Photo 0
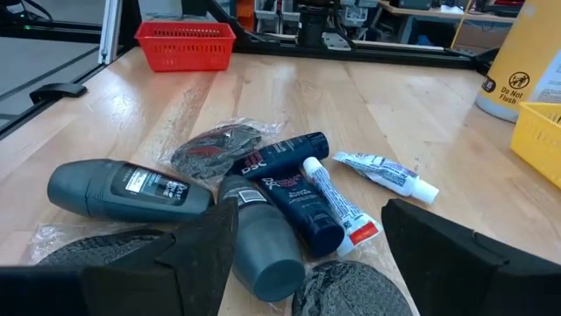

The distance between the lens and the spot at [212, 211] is 9.1 cm.
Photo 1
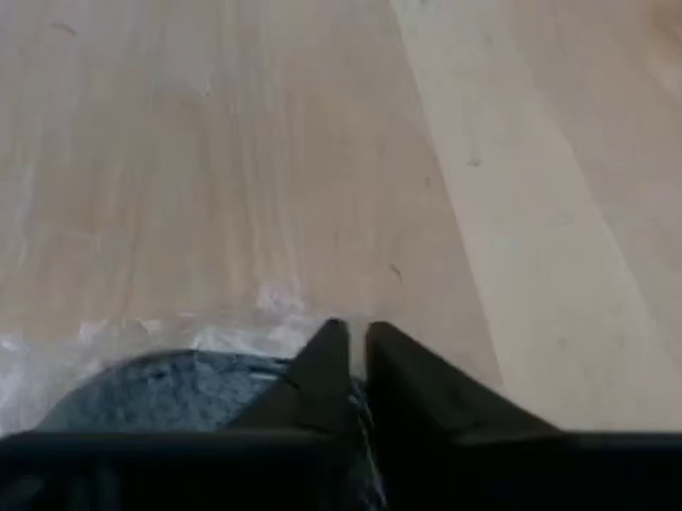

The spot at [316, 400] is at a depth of 6.6 cm.
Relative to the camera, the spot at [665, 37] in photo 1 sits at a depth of 19.0 cm.
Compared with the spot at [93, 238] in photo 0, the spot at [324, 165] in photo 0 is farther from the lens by 9.9 cm.
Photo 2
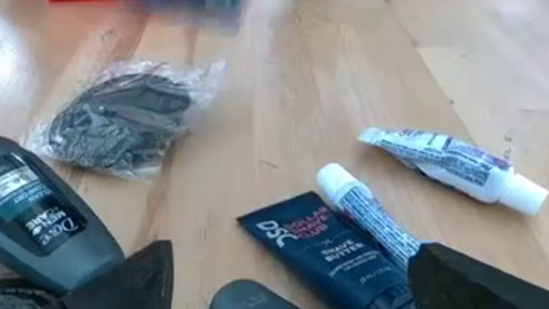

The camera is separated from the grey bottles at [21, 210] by 18.5 cm.
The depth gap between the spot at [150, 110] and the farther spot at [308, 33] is 15.5 cm.
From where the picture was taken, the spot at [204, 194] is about 25.1 cm away.
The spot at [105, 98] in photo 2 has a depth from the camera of 28.1 cm.
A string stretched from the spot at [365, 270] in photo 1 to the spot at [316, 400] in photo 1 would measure 6.1 cm.
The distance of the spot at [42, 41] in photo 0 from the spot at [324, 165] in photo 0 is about 61.6 cm.
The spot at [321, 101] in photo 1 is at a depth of 15.6 cm.
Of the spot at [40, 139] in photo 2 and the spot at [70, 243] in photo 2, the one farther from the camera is the spot at [40, 139] in photo 2.
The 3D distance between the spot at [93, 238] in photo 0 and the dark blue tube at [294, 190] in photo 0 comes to 14.8 cm.
